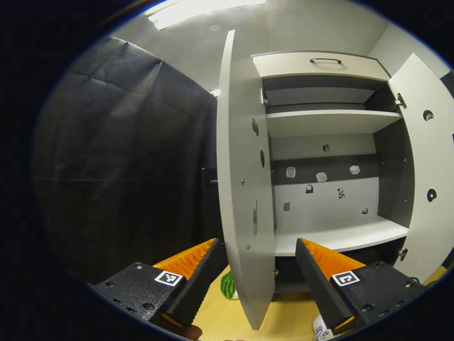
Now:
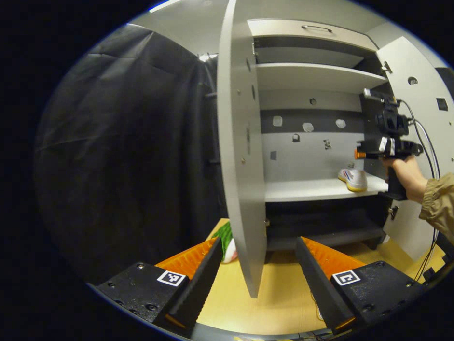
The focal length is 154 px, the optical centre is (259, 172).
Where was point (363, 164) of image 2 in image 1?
[377, 209]
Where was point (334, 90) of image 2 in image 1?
[347, 133]
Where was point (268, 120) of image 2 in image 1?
[281, 172]
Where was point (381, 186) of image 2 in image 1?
[396, 232]
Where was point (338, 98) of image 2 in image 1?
[351, 141]
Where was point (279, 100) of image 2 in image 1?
[292, 149]
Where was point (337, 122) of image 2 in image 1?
[351, 169]
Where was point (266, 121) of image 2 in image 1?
[279, 172]
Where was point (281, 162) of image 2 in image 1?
[294, 213]
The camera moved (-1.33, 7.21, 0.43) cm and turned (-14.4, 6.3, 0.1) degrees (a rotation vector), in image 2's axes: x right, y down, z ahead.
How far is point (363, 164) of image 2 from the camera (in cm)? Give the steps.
In image 1: (377, 209)
Lens distortion: too large to triangulate
Depth by eye ≈ 54.0 cm
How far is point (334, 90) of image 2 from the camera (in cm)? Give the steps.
In image 1: (347, 133)
Lens distortion: too large to triangulate
Depth by eye ≈ 45.8 cm
